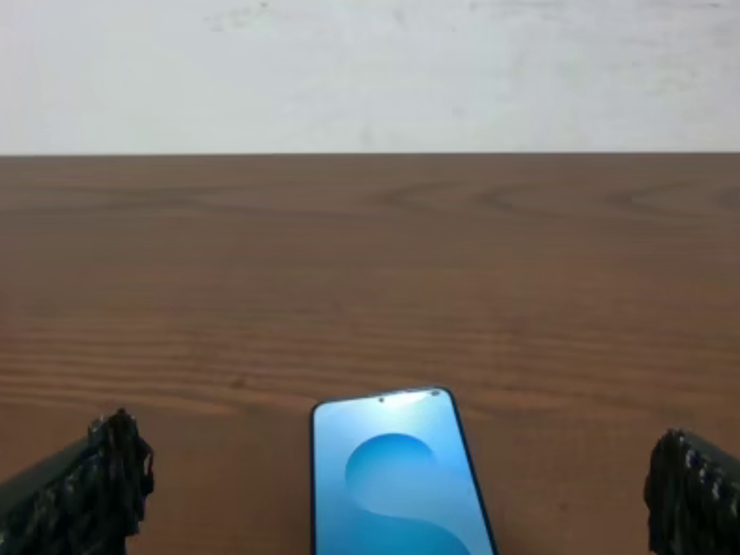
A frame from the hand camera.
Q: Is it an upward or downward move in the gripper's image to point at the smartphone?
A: down
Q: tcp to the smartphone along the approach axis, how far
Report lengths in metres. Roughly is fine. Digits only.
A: 0.11
